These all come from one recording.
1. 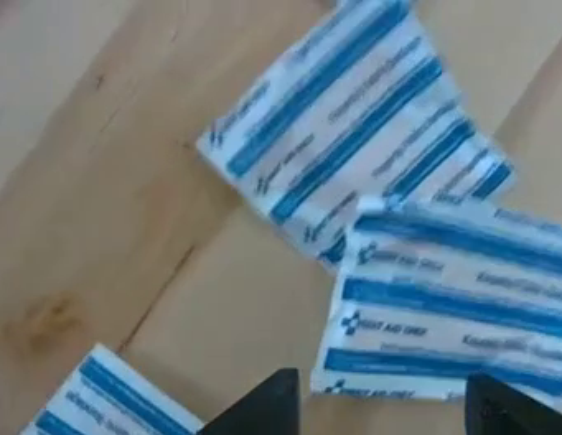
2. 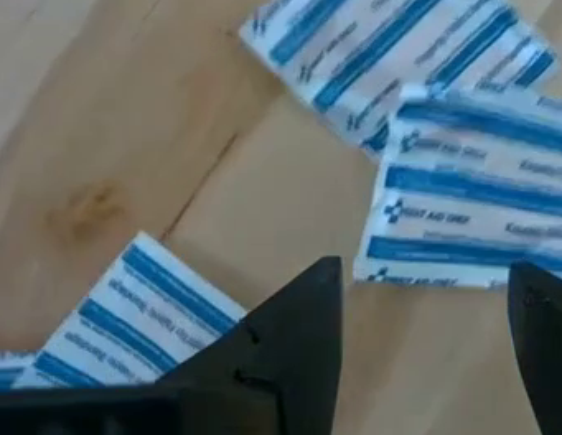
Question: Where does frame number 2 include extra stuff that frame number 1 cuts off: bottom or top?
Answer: bottom

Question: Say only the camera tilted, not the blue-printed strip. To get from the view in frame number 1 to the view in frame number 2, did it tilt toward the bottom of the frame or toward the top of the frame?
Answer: toward the bottom of the frame

